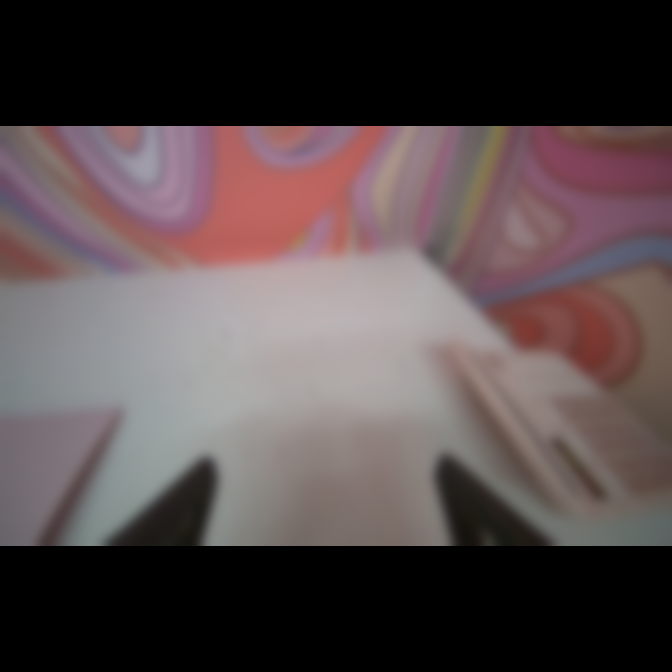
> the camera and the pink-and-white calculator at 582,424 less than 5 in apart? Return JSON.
{"value": false}
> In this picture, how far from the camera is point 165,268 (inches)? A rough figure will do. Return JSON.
{"value_in": 16}
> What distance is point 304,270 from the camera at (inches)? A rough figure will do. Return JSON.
{"value_in": 14}
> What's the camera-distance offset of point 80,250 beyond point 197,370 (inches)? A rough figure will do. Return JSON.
{"value_in": 5}
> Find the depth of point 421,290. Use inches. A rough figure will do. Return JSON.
{"value_in": 13}
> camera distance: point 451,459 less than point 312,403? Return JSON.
{"value": true}
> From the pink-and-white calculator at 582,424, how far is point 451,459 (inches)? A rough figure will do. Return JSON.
{"value_in": 6}
